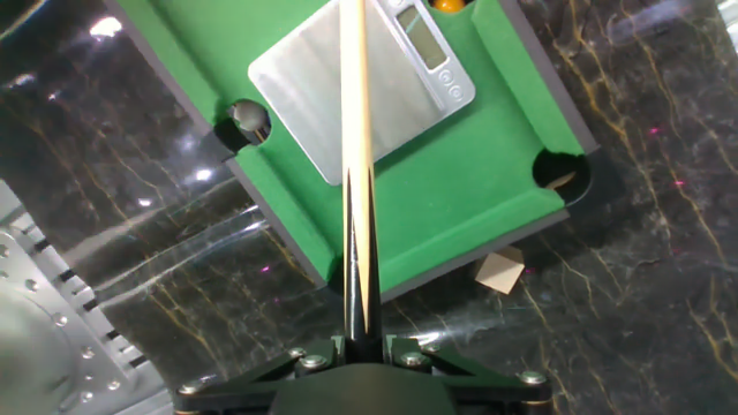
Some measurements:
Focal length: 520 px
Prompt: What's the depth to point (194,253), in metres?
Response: around 0.505 m

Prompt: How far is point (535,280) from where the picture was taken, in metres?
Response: around 0.453 m

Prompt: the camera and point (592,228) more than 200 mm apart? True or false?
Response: true

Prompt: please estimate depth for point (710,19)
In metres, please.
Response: around 0.362 m

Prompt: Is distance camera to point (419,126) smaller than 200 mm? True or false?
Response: false

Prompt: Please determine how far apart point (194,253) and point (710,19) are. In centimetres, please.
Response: around 46.6 cm

